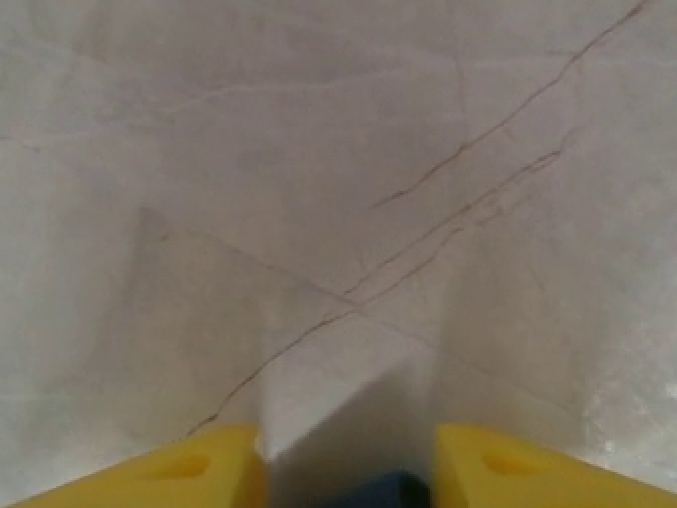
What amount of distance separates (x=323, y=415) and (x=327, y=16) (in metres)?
0.047

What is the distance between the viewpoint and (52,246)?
0.296 ft

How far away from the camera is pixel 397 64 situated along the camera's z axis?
8.2 centimetres

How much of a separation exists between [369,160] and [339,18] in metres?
0.016

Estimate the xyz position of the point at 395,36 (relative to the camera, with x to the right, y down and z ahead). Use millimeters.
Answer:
(6, -23, 81)

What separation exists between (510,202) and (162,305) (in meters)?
0.042

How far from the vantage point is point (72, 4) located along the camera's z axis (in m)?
0.080

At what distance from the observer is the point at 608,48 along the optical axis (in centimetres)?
8.1

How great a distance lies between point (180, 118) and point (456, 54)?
0.031m

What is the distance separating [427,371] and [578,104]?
36 mm

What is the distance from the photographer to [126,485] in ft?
0.255

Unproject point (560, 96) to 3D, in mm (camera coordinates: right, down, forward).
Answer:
(24, -17, 83)

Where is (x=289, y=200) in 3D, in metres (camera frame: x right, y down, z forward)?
(-0.005, -0.006, 0.088)

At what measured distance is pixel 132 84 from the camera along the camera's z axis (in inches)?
3.28

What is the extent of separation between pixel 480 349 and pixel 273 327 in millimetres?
25

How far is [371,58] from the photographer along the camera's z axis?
8.2cm

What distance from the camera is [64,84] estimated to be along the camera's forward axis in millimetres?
83

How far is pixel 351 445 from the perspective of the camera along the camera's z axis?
9.9cm
